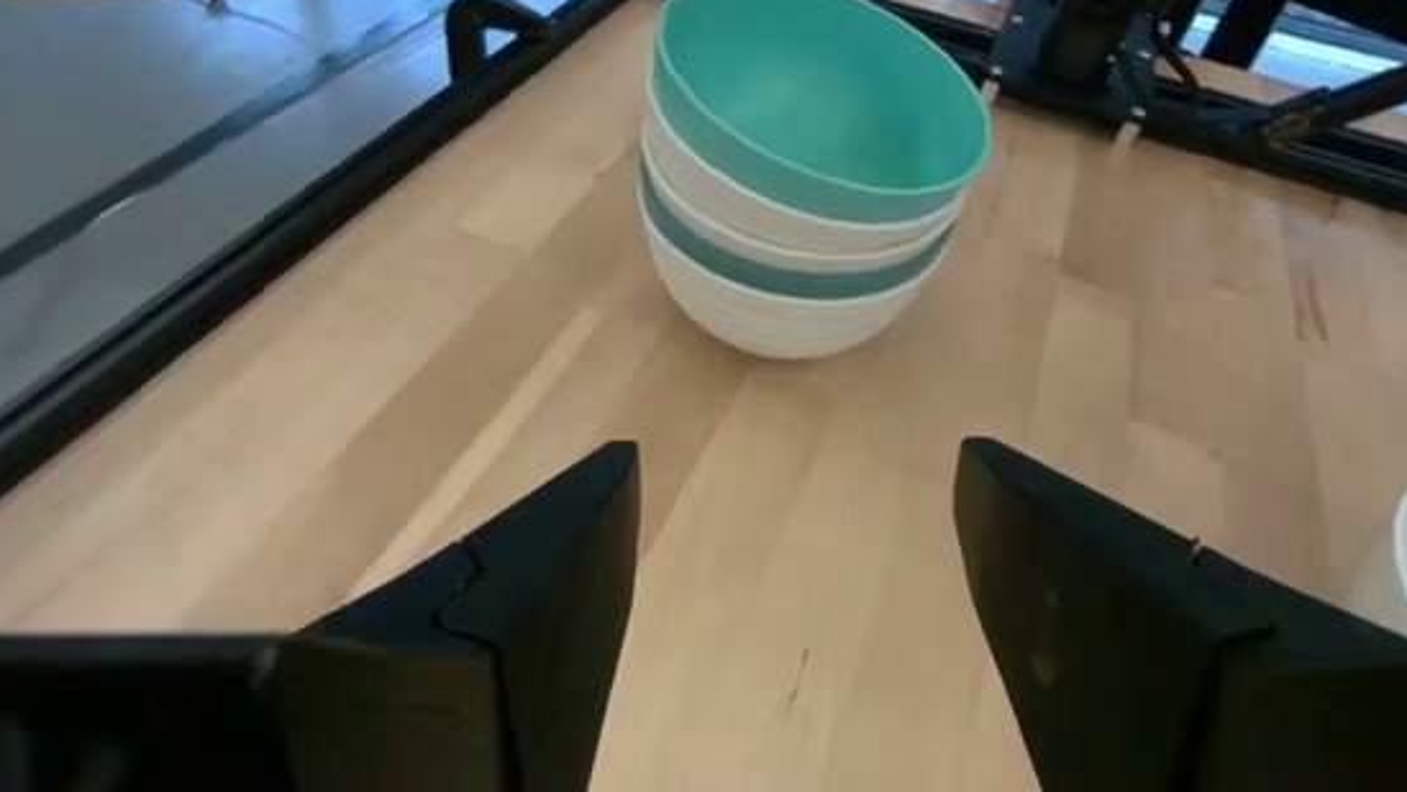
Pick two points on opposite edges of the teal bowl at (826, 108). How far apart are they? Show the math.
Physical size ≈ 14.5 cm
Opposite edges: (662, 28), (974, 171)
Size in pixels = √((974 - 662)² + (171 - 28)²) = 343 px
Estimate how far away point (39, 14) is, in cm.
229.6
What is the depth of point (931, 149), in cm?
38.1
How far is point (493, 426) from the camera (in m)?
0.374
